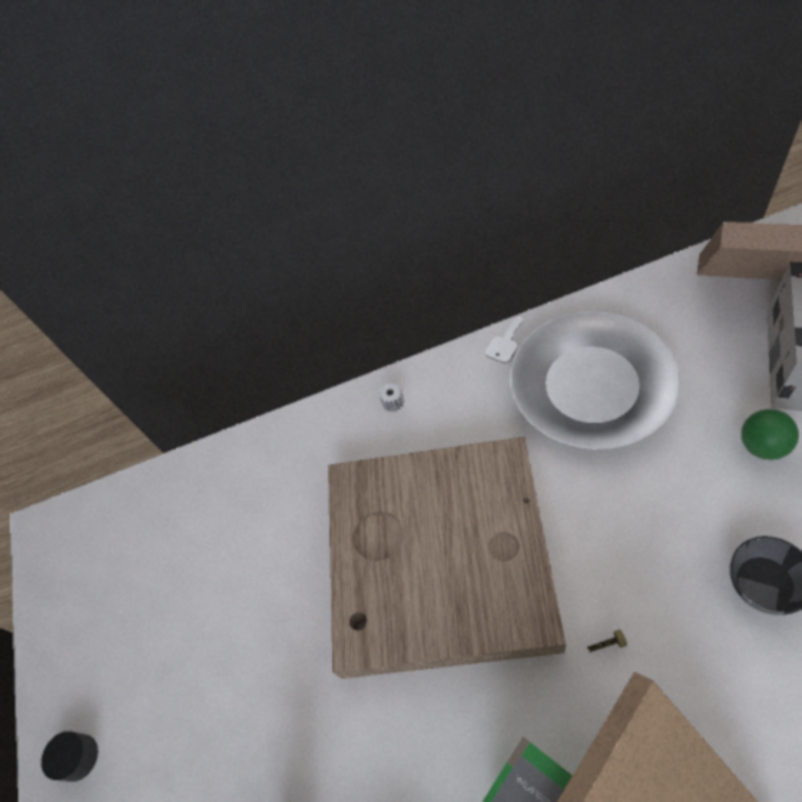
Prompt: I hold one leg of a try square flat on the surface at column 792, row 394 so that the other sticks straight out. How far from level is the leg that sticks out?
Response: 0 degrees

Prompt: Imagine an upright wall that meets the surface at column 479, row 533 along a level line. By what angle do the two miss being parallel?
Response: 90 degrees

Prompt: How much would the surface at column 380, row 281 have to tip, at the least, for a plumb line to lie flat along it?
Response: 0 degrees

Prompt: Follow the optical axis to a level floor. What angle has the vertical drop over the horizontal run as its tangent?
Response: 57 degrees

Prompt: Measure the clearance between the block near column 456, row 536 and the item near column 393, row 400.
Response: 0.06 metres

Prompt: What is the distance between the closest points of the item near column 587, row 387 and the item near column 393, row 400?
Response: 0.10 metres

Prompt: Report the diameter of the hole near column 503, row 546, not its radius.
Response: 0.02 metres

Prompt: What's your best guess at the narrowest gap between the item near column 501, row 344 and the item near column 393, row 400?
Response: 0.09 metres

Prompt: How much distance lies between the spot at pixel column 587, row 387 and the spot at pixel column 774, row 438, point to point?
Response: 0.15 metres

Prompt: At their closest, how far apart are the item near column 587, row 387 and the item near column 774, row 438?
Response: 0.05 metres

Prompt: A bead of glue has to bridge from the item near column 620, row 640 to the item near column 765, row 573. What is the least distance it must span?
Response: 0.08 metres

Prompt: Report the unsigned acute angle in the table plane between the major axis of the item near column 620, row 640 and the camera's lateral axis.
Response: 17 degrees

